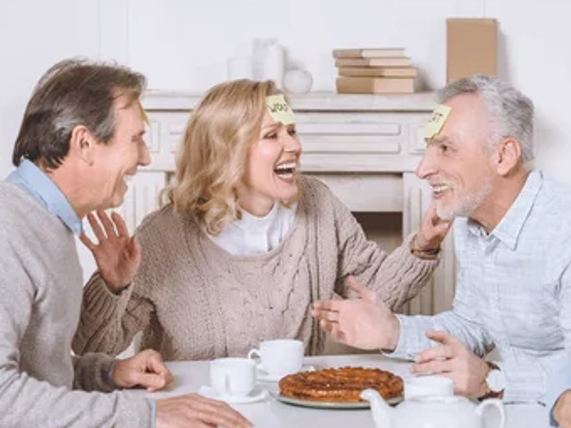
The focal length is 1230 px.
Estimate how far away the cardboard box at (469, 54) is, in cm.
403.5
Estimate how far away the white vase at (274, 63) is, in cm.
403.9
